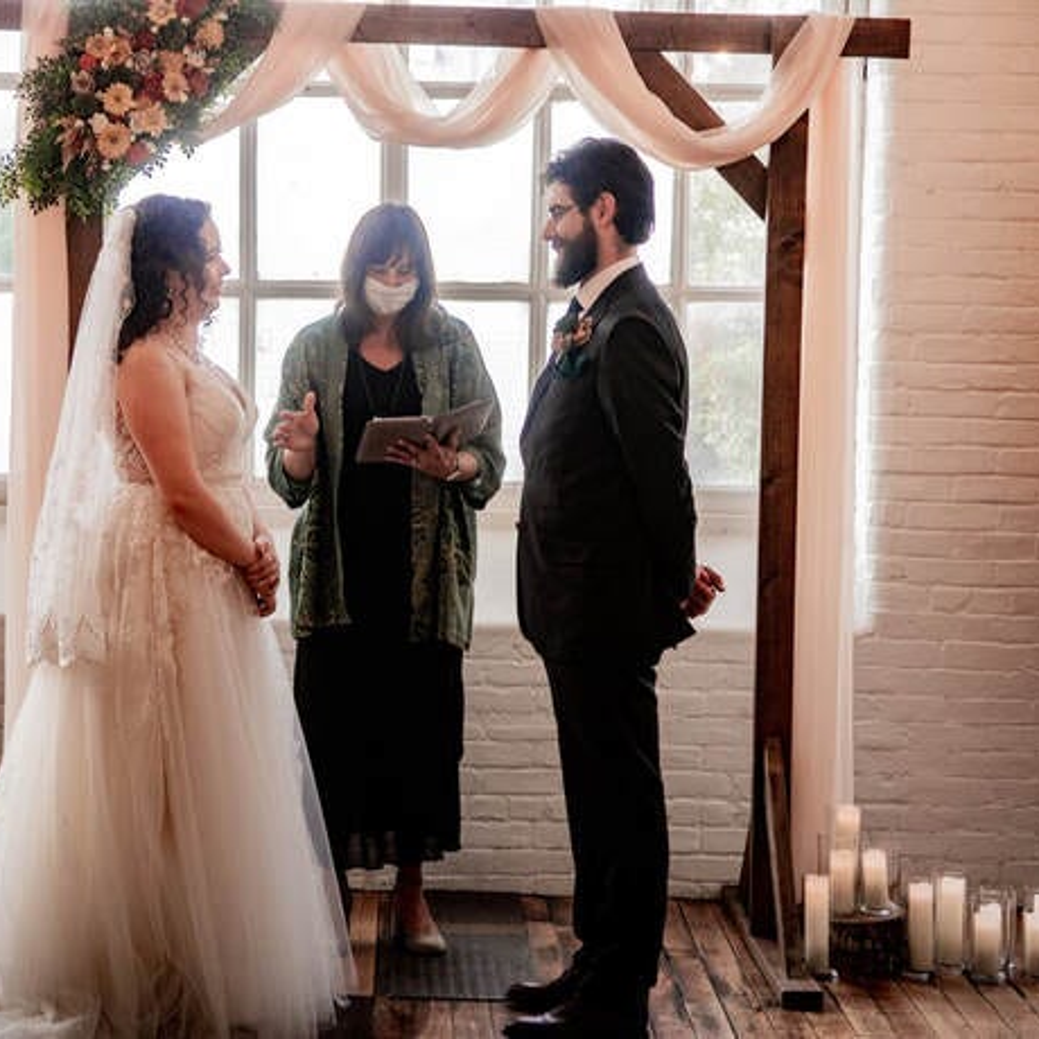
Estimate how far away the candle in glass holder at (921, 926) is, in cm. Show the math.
Edges: (920, 879), (919, 973)
Physical size ≈ 21.8 cm
Size in the image = √((920 − 919)² + (973 − 879)²) = 94 px
Focal length ≈ 1820 px
Depth = focal length × physical size / size in the image = 1820 × 21.8 / 94 = 422.1 cm
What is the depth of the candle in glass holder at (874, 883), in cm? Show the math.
Edges: (874, 847), (877, 912)
Physical size ≈ 15.3 cm
Size in the image = √((877 − 874)² + (912 − 847)²) = 65 px
Depth = focal length × physical size / size in the image = 1820 × 15.3 / 65 = 428.4 cm
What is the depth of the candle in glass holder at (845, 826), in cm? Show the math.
Edges: (847, 803), (847, 849)
Physical size ≈ 10.9 cm
Size in the image = 849 − 803 = 46 px
Depth = focal length × physical size / size in the image = 1820 × 10.9 / 46 = 431.3 cm
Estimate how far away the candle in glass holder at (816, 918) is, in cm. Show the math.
Edges: (816, 873), (816, 975)
Physical size ≈ 23.2 cm
Size in the image = 975 − 873 = 102 px
Depth = focal length × physical size / size in the image = 1820 × 23.2 / 102 = 414.0 cm
